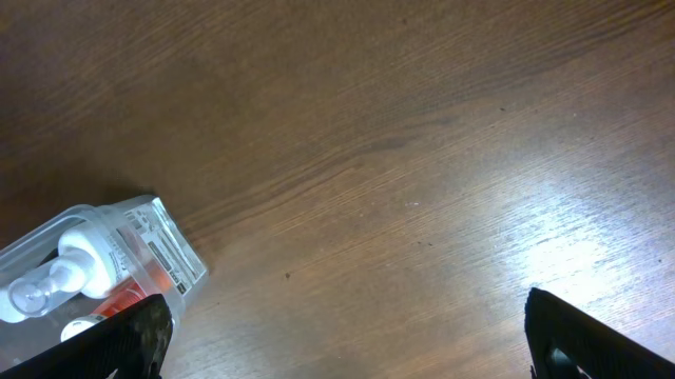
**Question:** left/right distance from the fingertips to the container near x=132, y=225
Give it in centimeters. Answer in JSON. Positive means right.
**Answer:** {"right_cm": -17.4}

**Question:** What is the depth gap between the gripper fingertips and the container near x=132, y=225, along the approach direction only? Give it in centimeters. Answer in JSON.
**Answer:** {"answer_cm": 17.7}

